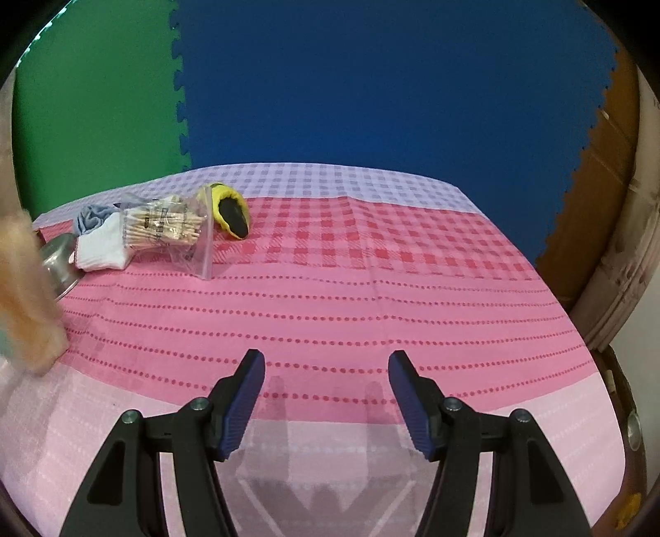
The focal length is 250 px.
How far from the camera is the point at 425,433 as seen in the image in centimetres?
6.6

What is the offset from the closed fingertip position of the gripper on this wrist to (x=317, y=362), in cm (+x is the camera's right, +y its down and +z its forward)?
(-0.6, 1.1, 2.1)

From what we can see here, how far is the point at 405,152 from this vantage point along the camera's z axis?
43.8 cm

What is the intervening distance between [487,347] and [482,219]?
0.269 meters

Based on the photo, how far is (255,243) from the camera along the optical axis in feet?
0.810

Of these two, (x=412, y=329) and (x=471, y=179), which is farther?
(x=471, y=179)

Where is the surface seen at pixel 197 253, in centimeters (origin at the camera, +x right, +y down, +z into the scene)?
(-11.0, -2.6, 19.7)

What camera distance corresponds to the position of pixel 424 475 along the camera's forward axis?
0.319 feet

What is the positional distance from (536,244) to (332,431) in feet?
2.602

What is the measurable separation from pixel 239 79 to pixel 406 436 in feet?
1.804

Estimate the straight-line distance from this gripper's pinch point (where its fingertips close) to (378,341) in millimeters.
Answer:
49

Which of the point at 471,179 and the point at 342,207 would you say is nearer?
the point at 342,207

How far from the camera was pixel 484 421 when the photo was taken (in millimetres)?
65

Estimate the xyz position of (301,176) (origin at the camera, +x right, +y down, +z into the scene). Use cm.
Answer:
(-4.3, -18.6, 41.0)

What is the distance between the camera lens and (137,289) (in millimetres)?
190

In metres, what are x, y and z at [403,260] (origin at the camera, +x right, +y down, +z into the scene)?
(0.075, -0.023, 0.238)

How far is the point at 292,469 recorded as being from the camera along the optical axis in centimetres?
10.1

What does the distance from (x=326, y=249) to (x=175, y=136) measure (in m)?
0.446

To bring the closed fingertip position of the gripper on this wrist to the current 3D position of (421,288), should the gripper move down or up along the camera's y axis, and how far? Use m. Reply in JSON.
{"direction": "up", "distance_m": 0.033}

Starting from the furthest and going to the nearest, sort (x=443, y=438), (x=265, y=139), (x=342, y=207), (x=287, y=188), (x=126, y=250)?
(x=265, y=139) → (x=287, y=188) → (x=342, y=207) → (x=126, y=250) → (x=443, y=438)

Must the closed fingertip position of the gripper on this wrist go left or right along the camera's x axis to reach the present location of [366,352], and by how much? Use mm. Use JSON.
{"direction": "right", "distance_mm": 25}

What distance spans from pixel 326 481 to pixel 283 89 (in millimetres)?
525

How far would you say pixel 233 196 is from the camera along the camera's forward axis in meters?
0.253

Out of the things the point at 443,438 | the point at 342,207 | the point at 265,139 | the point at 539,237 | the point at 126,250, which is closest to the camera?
the point at 443,438

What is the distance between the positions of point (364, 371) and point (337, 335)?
0.032m

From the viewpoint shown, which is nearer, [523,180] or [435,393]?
[435,393]

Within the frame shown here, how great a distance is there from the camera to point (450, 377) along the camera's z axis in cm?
14.3
